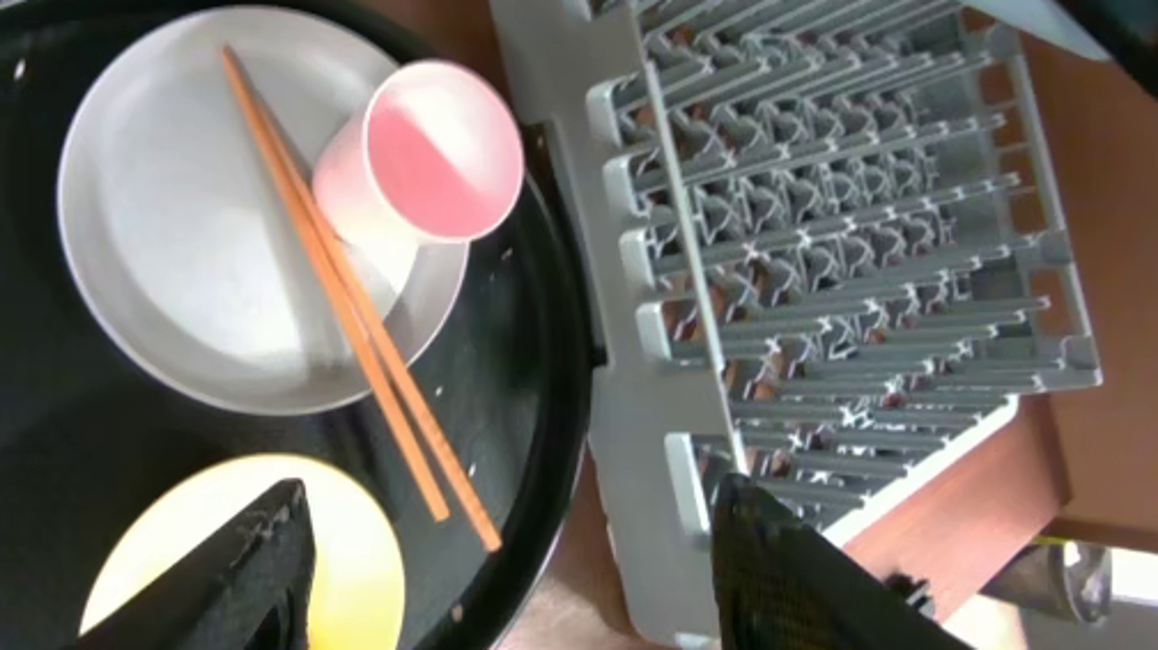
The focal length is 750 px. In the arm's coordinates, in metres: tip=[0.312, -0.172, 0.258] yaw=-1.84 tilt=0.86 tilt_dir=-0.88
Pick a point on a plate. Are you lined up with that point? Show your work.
Plate: pixel (187, 260)
Where the gripper would land if it went straight down: (161, 442)
Offset right in the image ≈ 0.002 m
Offset up in the image ≈ 0.077 m
Image right, in the arm's axes = (cos(yaw), sin(yaw)) = (cos(-1.84), sin(-1.84)) = (-0.266, -0.964)
Image up, in the arm's axes = (-sin(yaw), cos(yaw)) = (0.964, -0.266)
Move = offset right × image right + offset up × image up = 0.002 × (-0.266, -0.964) + 0.077 × (0.964, -0.266) = (0.074, -0.022) m
Target = tip + move = (0.312, -0.172) + (0.074, -0.022) = (0.386, -0.194) m
Length of the move = √(0.074² + (-0.022)²) = 0.077 m
Lined up (within 0.02 m)? 0.077 ≥ 0.02, so no
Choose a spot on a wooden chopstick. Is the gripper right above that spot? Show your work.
Wooden chopstick: pixel (325, 260)
Where the gripper would land if it went straight down: (161, 442)
Offset right in the image ≈ 0.059 m
Offset up in the image ≈ 0.082 m
Image right, in the arm's axes = (cos(yaw), sin(yaw)) = (cos(-1.84), sin(-1.84)) = (-0.266, -0.964)
Image up, in the arm's axes = (-sin(yaw), cos(yaw)) = (0.964, -0.266)
Move = offset right × image right + offset up × image up = 0.059 × (-0.266, -0.964) + 0.082 × (0.964, -0.266) = (0.063, -0.079) m
Target = tip + move = (0.312, -0.172) + (0.063, -0.079) = (0.375, -0.251) m
Length of the move = √(0.063² + (-0.079)²) = 0.101 m
Lined up (within 0.02 m)? 0.101 ≥ 0.02, so no
